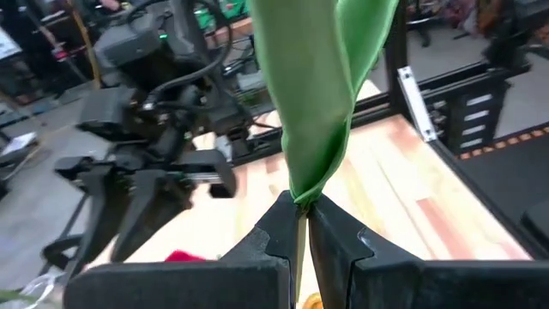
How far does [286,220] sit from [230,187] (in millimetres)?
185

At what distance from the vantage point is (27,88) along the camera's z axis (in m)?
4.242

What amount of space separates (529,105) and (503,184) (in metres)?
0.643

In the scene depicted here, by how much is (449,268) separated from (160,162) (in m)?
0.263

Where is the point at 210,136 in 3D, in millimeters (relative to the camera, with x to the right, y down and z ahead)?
(-178, -55, 743)

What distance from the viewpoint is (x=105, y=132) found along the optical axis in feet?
0.794

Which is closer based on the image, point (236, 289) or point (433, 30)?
point (236, 289)

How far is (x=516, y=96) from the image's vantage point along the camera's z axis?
5.323 feet

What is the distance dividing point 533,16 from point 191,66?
1.921 feet

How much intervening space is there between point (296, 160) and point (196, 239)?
0.485 meters

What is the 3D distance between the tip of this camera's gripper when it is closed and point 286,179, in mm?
457

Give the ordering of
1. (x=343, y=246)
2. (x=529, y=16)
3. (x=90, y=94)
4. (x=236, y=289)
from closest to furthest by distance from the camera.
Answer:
(x=236, y=289), (x=343, y=246), (x=90, y=94), (x=529, y=16)

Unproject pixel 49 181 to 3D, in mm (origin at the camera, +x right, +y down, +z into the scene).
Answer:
(-2289, 243, 2757)

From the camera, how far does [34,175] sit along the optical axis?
295.0cm

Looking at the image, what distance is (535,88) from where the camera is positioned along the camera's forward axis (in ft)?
5.323

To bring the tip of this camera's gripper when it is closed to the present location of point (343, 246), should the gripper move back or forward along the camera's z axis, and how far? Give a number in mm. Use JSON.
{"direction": "back", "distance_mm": 45}

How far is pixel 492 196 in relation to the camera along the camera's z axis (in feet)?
1.330

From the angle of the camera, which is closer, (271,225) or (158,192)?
(271,225)

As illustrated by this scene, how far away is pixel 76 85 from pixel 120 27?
5293 mm

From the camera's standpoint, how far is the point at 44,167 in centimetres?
303.1

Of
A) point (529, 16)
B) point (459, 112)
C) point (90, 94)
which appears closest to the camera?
point (90, 94)

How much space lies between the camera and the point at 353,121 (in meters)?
0.615

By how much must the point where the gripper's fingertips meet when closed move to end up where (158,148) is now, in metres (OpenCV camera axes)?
(-0.123, -0.028, 0.154)

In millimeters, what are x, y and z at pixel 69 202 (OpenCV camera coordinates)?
(-1775, 390, 2352)

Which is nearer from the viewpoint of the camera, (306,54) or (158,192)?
(306,54)

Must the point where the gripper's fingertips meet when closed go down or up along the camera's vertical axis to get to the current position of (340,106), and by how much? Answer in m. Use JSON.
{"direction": "up", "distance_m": 0.034}

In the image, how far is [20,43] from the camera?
3.933m
